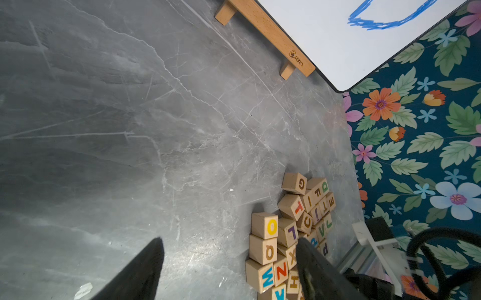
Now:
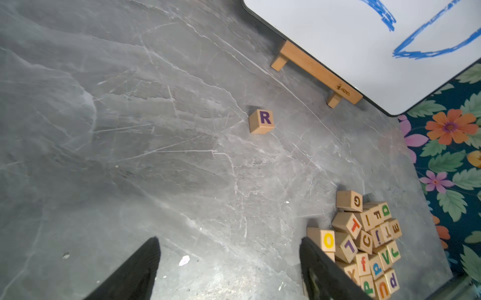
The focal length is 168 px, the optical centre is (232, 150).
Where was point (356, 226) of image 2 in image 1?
[299, 208]
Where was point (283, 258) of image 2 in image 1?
[224, 252]
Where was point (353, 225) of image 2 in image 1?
[297, 207]
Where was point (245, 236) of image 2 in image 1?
[177, 239]
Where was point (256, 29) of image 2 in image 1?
out of view
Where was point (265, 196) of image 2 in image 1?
[204, 187]
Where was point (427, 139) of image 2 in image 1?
[362, 115]
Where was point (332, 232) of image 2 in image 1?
[276, 217]
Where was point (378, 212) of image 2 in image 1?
[318, 190]
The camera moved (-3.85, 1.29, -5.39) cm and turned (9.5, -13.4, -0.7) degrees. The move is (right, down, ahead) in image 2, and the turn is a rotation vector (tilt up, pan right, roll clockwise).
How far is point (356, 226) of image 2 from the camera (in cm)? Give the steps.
Same point in image 1: (299, 208)
Lens distortion: small, but non-square pixels can throw off triangulation
Estimated depth ≈ 28.9 cm
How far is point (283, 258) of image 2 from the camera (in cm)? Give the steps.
Same point in image 1: (224, 252)
Lens distortion: small, but non-square pixels can throw off triangulation
Estimated depth ≈ 25.6 cm
